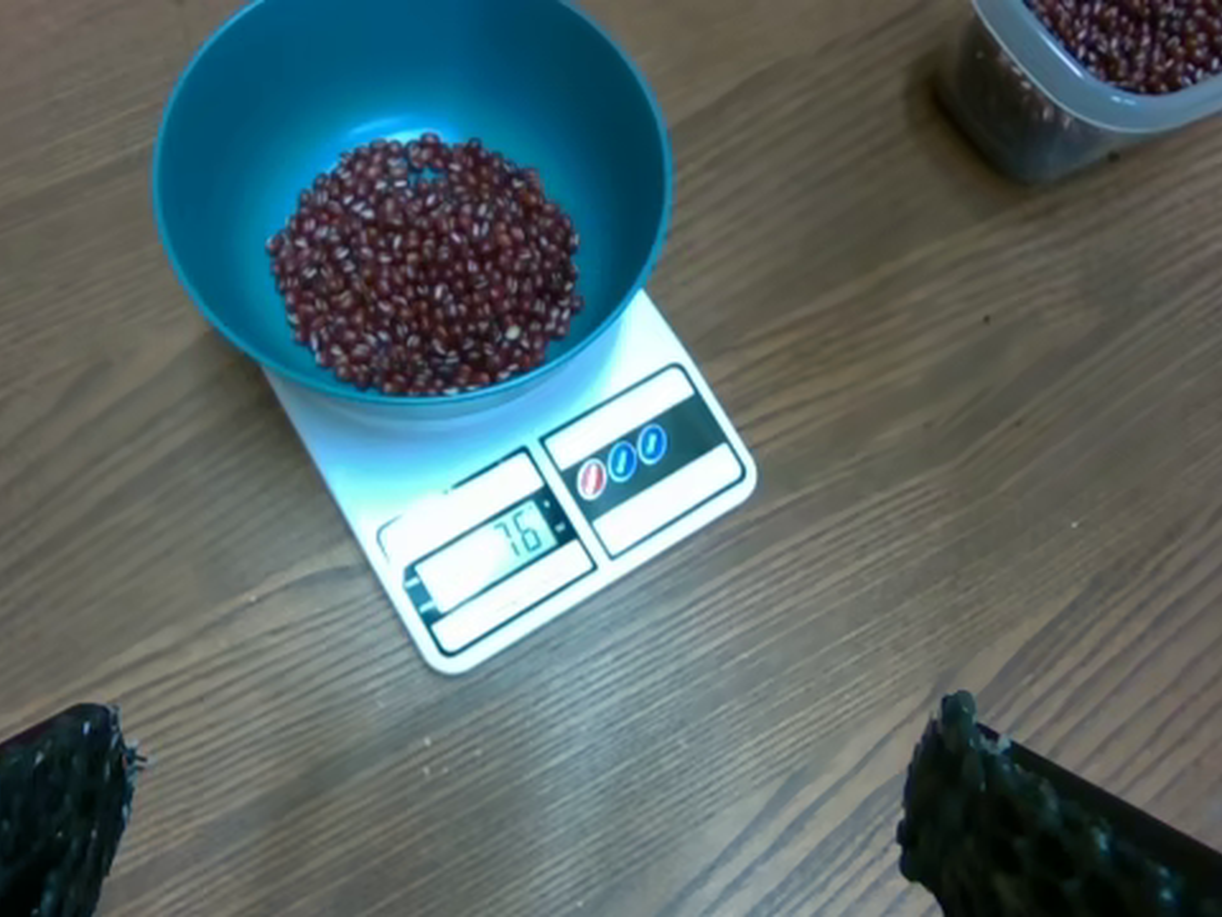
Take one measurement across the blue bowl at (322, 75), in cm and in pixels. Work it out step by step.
Real span ≈ 16.5 cm
Edges: (156, 203), (668, 203)
Span in the image = 668 - 156 = 512 px
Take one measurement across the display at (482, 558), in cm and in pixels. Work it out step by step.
Real span ≈ 5.2 cm
Edges: (429, 590), (547, 519)
Span in the image = sqrt((547 - 429)^2 + (590 - 519)^2) = 138 px
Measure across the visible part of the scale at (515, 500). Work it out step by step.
Real span ≈ 15.1 cm
Edges: (354, 531), (684, 348)
Span in the image = sqrt((684 - 354)^2 + (531 - 348)^2) = 377 px
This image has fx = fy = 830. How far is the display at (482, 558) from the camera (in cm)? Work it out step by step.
Depth = focal length * real span / span in the image = 830 * 5.2 / 138 = 31.3 cm
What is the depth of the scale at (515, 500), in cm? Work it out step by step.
Depth = focal length * real span / span in the image = 830 * 15.1 / 377 = 33.2 cm
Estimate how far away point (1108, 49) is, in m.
0.369
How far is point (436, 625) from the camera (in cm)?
31.0
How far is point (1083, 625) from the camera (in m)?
0.340
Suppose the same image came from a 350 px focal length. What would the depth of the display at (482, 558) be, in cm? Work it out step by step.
Depth = focal length * real span / span in the image = 350 * 5.2 / 138 = 13.2 cm
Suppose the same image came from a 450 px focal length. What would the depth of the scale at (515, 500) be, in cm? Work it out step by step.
Depth = focal length * real span / span in the image = 450 * 15.1 / 377 = 18.0 cm
